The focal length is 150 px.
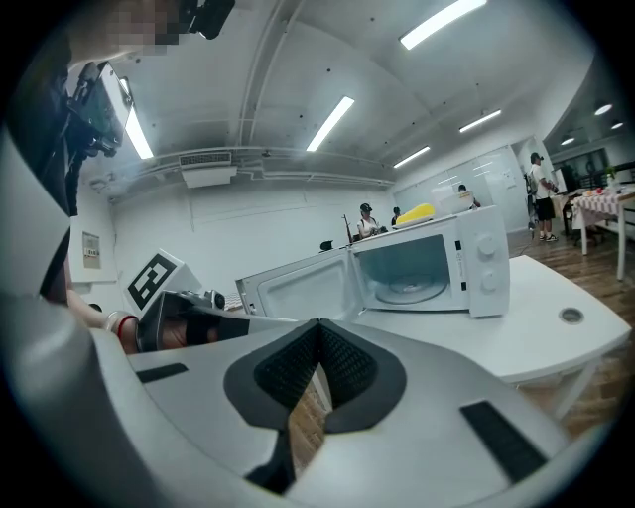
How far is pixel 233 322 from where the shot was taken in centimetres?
11.0

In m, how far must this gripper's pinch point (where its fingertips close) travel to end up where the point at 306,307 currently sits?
0.290

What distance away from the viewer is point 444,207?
34.4 cm

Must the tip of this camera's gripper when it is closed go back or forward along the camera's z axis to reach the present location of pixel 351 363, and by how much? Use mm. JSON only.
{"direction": "back", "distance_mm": 34}

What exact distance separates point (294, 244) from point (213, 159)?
2.347m

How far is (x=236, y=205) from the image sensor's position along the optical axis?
9.523 feet

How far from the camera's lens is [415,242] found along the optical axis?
0.582 m

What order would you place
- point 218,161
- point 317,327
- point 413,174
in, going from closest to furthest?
point 317,327, point 218,161, point 413,174

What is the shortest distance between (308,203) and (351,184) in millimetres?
1814

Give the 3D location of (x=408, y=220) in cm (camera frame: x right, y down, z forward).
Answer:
(27.6, -9.2, 42.3)

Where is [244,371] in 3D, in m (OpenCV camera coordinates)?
(-0.031, 0.050, 0.048)

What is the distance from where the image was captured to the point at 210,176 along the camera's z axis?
2.334 m

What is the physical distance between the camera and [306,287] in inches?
15.37

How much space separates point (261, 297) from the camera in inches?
11.89

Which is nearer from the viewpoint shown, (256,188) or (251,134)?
(251,134)

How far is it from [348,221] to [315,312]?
12.910 feet

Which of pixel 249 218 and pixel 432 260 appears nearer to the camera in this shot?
pixel 432 260

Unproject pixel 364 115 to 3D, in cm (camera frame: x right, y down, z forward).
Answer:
(98.0, -294.2, 254.8)

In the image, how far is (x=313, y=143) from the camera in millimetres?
2387

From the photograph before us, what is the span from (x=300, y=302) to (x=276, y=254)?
112.42 inches

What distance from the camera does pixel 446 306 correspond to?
31.7 centimetres

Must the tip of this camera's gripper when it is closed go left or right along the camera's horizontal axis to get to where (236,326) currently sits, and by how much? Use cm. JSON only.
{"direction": "left", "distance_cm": 6.4}

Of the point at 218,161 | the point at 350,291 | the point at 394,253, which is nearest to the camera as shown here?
the point at 350,291

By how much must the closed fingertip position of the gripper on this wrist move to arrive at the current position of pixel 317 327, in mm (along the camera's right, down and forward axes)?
(6, 2, -7)

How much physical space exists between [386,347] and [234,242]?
321.1cm
